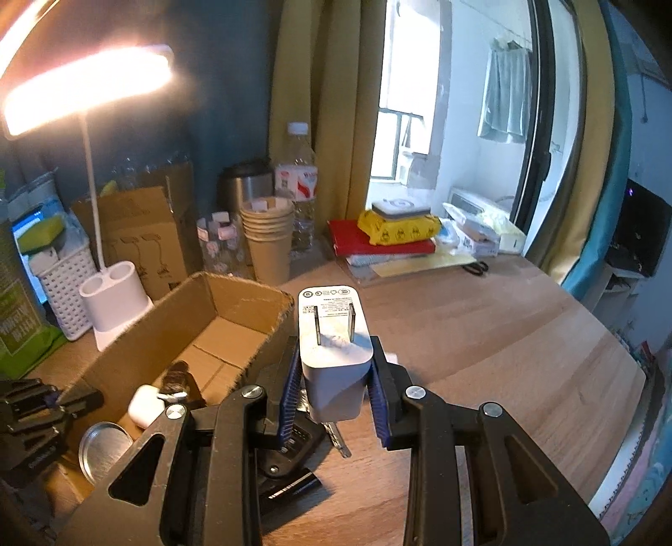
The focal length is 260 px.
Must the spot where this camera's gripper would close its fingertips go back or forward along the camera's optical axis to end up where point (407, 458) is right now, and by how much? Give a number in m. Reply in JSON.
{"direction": "forward", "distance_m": 0.044}

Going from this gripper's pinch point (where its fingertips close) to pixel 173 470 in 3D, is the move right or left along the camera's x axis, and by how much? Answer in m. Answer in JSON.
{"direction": "left", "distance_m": 0.040}

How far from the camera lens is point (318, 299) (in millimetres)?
118

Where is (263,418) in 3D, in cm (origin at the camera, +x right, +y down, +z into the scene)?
(-2.2, 4.6, 7.1)

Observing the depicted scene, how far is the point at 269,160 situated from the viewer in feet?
1.173

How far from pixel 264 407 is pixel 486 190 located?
2523 mm

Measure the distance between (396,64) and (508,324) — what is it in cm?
221.1

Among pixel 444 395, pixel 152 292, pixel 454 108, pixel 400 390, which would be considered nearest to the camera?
pixel 400 390

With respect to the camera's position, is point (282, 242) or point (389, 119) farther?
point (389, 119)

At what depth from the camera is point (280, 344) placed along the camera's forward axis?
22.6cm

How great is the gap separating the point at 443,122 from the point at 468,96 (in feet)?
1.219

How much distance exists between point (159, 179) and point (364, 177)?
34.6 centimetres

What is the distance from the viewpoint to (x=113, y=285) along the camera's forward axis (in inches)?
9.25

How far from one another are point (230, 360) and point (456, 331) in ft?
0.899

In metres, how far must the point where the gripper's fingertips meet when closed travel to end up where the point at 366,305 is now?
0.223

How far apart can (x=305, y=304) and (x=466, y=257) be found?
1.400ft

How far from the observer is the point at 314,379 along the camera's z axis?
0.094 meters

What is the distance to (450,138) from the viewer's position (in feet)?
6.248

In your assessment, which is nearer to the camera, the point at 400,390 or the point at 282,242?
the point at 400,390

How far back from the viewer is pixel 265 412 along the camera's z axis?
0.075 meters

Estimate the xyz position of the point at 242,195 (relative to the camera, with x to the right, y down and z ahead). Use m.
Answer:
(-0.133, -0.118, 0.355)

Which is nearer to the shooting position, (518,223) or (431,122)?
(518,223)

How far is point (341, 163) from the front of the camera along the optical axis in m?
0.424

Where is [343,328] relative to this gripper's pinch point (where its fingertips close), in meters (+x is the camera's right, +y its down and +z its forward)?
(0.003, -0.015, -0.026)

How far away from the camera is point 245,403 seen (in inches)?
2.82

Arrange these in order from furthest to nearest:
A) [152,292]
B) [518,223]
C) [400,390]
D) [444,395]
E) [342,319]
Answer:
[518,223], [152,292], [444,395], [342,319], [400,390]

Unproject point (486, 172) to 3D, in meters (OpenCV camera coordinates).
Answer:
(1.396, -0.929, 1.928)
